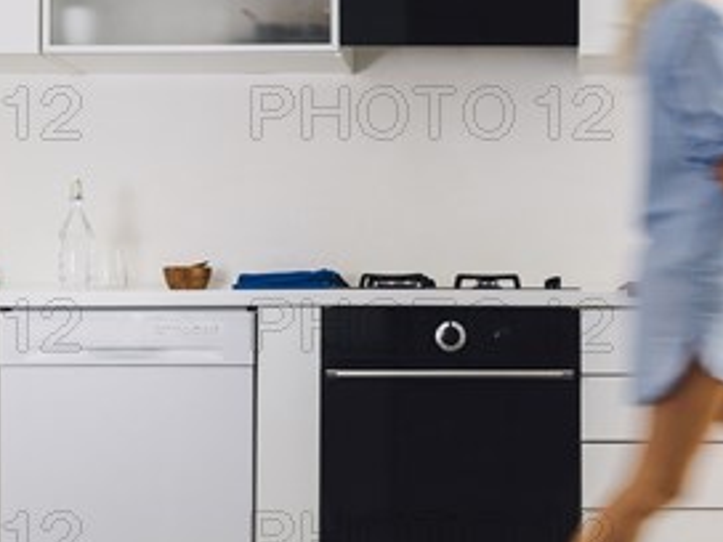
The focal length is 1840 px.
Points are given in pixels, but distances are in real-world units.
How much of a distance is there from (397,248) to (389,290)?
0.62 meters

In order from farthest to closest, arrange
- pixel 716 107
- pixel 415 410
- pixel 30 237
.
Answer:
pixel 30 237 > pixel 415 410 > pixel 716 107

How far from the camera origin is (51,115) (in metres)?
4.71

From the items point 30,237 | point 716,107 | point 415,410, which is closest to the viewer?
point 716,107

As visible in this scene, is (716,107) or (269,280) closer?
(716,107)

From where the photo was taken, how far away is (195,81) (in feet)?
15.3

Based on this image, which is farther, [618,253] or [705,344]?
[618,253]

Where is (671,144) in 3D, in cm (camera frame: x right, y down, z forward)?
(52, -21, 303)

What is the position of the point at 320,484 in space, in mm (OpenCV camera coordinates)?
(-88, 463, 4031)

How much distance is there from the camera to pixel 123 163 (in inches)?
185

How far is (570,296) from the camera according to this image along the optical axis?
13.1 ft

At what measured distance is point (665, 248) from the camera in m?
3.03

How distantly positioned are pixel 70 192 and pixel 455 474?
1.34 metres

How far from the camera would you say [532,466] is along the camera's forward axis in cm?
399

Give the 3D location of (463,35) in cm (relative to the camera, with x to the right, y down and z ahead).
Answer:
(24, -55, 425)

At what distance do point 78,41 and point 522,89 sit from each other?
43.1 inches

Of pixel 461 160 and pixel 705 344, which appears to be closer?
pixel 705 344

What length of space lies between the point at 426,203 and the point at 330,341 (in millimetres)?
715

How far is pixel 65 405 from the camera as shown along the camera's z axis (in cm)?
407

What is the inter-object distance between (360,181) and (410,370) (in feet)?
2.56

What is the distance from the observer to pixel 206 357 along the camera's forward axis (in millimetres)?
4048

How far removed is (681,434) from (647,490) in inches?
4.3

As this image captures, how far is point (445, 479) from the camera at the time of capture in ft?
13.1
